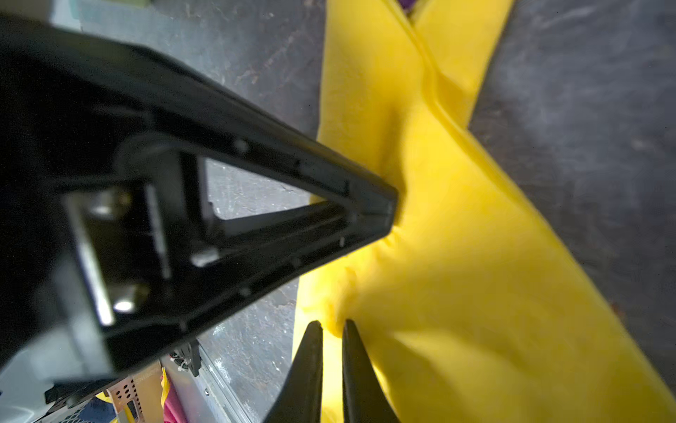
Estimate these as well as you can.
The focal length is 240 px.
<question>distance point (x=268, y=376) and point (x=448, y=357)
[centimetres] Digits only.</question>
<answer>17.4</answer>
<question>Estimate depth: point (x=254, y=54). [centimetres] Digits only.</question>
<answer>11.9</answer>
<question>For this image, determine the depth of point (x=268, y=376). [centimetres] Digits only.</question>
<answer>19.6</answer>
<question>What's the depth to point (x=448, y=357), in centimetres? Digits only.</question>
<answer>7.7</answer>
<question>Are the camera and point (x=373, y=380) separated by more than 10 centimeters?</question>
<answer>No</answer>
